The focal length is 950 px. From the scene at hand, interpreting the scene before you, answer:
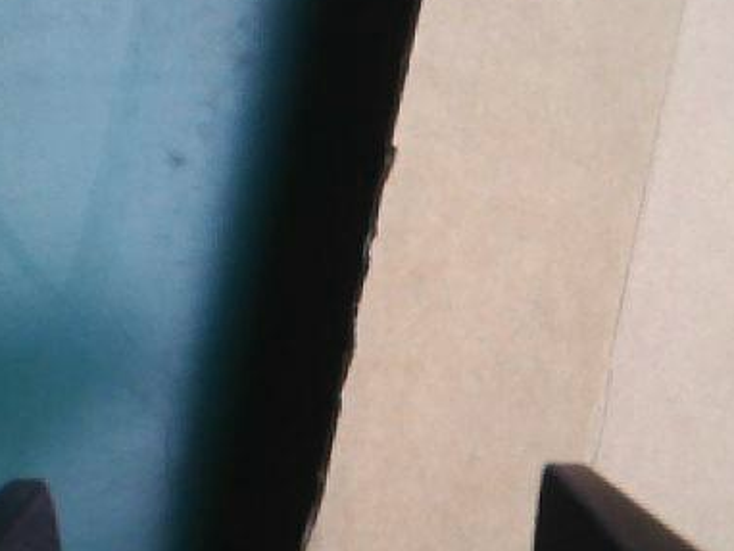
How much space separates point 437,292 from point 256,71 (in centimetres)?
5.5

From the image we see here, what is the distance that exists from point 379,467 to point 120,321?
2.25 inches

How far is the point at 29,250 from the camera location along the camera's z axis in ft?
0.495

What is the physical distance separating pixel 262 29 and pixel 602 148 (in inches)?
3.28

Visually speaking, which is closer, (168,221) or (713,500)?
(168,221)

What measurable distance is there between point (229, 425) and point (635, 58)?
12.1 cm

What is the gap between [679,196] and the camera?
245 millimetres

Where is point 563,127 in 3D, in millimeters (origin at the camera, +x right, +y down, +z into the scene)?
(41, -31, 205)

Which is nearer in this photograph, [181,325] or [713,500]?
[181,325]

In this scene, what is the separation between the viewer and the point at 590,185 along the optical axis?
0.213m

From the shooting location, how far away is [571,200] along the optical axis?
8.25 inches

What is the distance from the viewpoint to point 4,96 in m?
0.147

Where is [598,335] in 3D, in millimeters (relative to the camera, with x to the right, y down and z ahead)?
(52, 14, 222)

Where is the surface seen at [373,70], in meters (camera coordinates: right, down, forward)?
(0.001, -0.040, 0.187)

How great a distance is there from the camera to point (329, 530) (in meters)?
0.174

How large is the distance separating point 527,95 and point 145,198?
82mm

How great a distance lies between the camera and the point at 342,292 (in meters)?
0.188

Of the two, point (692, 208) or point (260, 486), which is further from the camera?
point (692, 208)

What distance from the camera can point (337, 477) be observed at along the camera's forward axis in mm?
174

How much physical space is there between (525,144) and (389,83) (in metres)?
0.031

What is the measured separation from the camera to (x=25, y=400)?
15.2 cm
